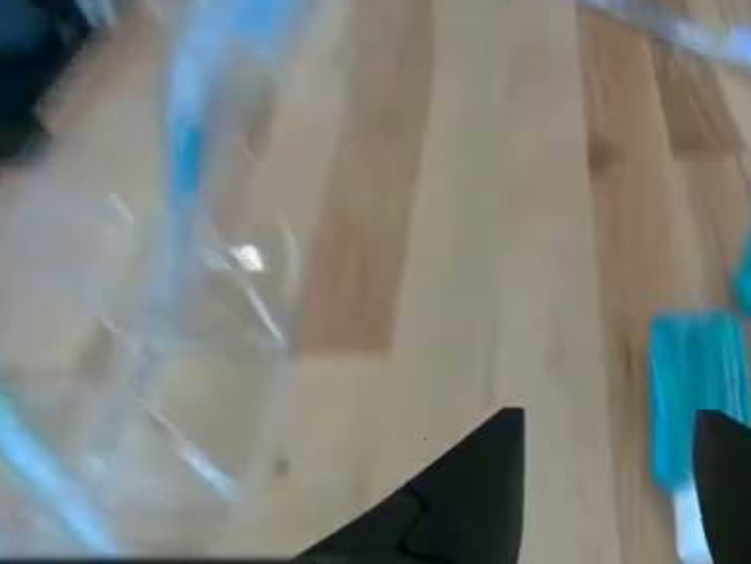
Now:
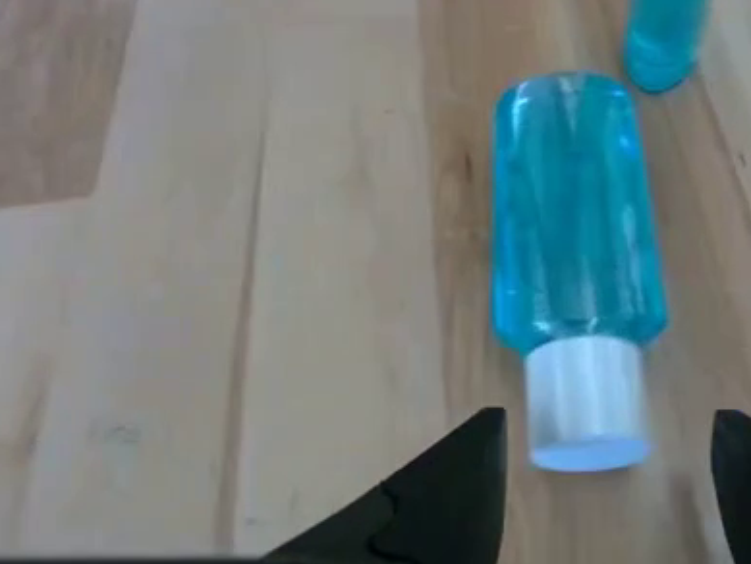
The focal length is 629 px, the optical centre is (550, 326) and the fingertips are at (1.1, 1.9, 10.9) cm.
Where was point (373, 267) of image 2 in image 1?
[568, 421]
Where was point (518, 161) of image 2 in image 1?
[671, 366]
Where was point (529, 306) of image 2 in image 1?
[678, 457]
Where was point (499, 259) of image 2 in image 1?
[656, 423]
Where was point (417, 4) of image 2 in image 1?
[594, 239]
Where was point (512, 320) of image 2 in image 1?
[666, 465]
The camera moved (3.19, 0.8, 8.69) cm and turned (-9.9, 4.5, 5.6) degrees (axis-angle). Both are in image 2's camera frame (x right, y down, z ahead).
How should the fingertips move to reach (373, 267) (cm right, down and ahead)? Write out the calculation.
In image 1: (568, 421)
Lens distortion: small
Corrected for the turn = (568, 421) rotated by (9.9, -4.5, -5.6) degrees = (522, 312)
Disparity in x = 522 − 373 = 149 px
Pixels from centre = 522 − 550 = -28 px
Depth = (focal length × move right − pixels from centre × move ahead) / disparity = (629 × 3.19 − (-28) × 8.69) / 149 = (2006.51 − (-243.32)) / 149 = 2249.83 / 149 = 15.1 cm
Right of the camera = (x − centre x) × depth / focal length = (373 − 550) × 15.1 / 629 = -4.2 cm
Down from the camera = (y − centre y) × depth / focal length = (267 − 326) × 15.1 / 629 = -1.4 cm
From the fingertips = (right, down, depth) − fingertips = (-4.2, -1.4, 15.1) − (1.1, 1.9, 10.9) = (-5.3, -3.3, 4.2) cm
Would the fingertips close on that exact spot? no
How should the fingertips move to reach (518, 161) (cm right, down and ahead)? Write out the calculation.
In image 1: (671, 366)
Lens distortion: small
Corrected for the turn = (671, 366) rotated by (9.9, -4.5, -5.6) degrees = (619, 248)
Disparity in x = 619 − 518 = 101 px
Pixels from centre = 619 − 550 = 69 px
Depth = (focal length × move right − pixels from centre × move ahead) / disparity = (629 × 3.19 − 69 × 8.69) / 101 = (2006.51 − 599.61) / 101 = 1406.9 / 101 = 13.9 cm
Right of the camera = (x − centre x) × depth / focal length = (518 − 550) × 13.9 / 629 = -0.7 cm
Down from the camera = (y − centre y) × depth / focal length = (161 − 326) × 13.9 / 629 = -3.6 cm
From the fingertips = (right, down, depth) − fingertips = (-0.7, -3.6, 13.9) − (1.1, 1.9, 10.9) = (-1.8, -5.5, 3.0) cm
Would the fingertips close on that exact spot? no
